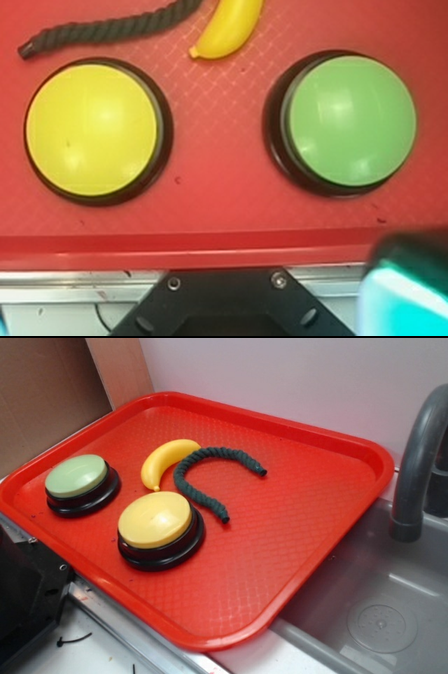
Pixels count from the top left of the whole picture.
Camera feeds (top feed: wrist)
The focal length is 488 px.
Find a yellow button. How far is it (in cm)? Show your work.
Pixel: (96, 130)
Edge pixels: (25, 130), (158, 130)
Apparent size = 158 − 25 = 133 px
Actual size ≈ 7.1 cm
Depth = focal length × actual size ÷ apparent size = 488 × 7.1 ÷ 133 = 26.1 cm
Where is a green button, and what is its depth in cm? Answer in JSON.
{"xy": [345, 124], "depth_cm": 25.4}
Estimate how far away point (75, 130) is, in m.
0.26
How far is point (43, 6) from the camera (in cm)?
28.9
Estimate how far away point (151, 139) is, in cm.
25.8
